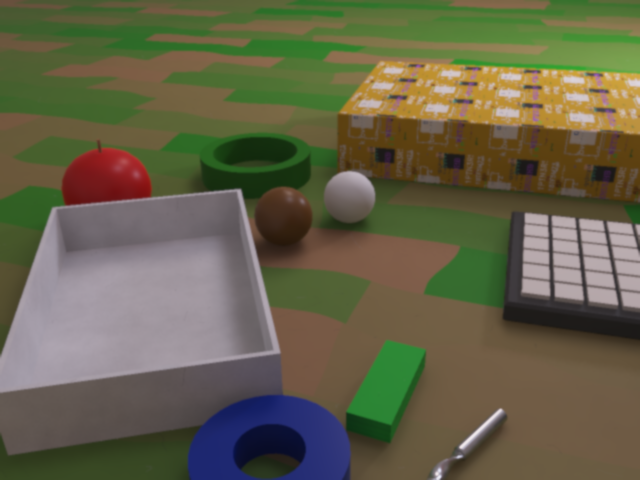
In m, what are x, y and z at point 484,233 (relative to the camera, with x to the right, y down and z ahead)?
(0.125, -0.005, 0.502)

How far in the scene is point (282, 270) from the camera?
1.507 ft

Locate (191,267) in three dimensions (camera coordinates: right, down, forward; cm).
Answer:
(-8.9, 1.9, 45.9)

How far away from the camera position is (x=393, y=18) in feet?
4.171

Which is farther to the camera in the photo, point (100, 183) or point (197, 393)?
point (100, 183)

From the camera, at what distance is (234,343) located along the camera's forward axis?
0.383 m

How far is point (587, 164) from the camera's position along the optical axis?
0.540 metres

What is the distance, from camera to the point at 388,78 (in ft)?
2.213

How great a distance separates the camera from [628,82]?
647mm

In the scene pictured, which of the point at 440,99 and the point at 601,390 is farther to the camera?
the point at 440,99

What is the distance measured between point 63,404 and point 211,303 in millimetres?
128

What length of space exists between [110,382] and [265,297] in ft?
0.306

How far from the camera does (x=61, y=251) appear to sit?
0.466 m

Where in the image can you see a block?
[386,391]

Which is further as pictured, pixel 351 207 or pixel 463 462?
pixel 351 207

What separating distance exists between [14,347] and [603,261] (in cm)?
35.3

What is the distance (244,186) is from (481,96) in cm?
23.7

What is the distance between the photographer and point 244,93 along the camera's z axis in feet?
2.761
